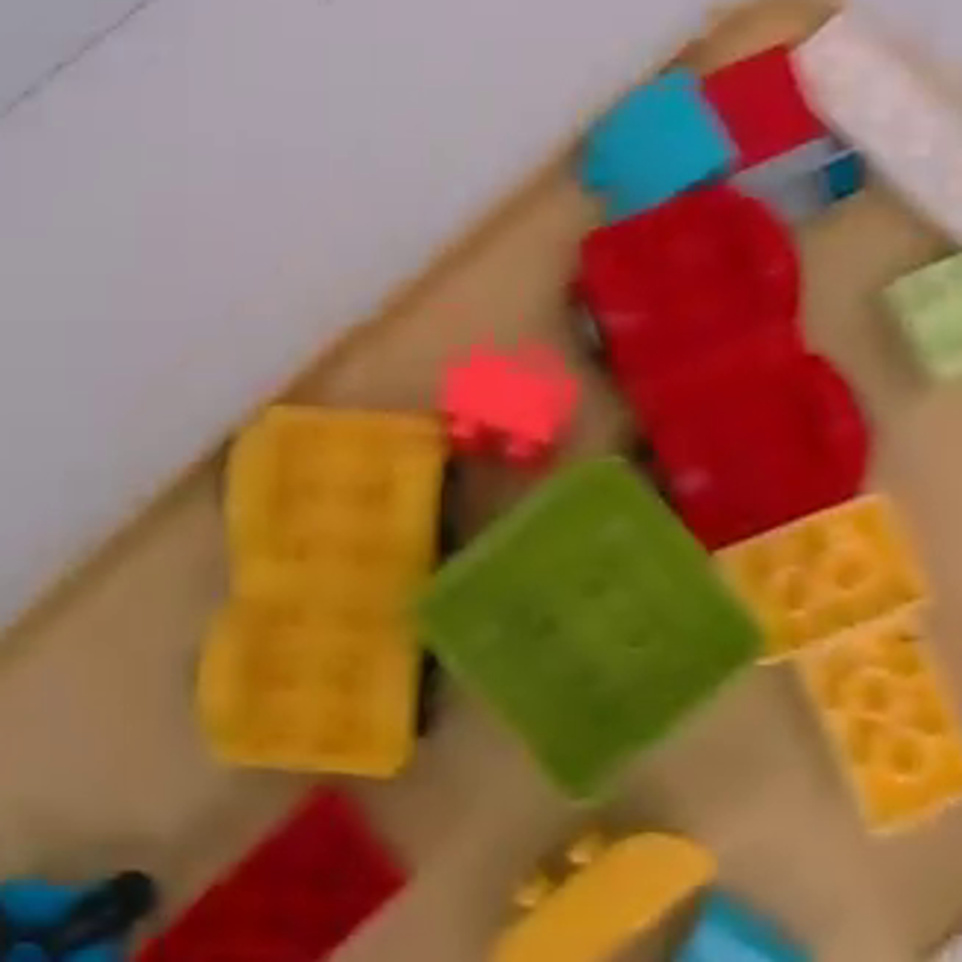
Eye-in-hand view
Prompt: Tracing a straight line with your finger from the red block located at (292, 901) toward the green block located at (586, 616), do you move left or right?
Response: right

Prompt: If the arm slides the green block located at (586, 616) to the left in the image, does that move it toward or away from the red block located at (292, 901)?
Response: toward

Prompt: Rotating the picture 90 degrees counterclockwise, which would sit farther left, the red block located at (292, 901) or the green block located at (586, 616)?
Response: the green block

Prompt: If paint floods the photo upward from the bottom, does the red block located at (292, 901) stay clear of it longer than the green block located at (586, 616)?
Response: no

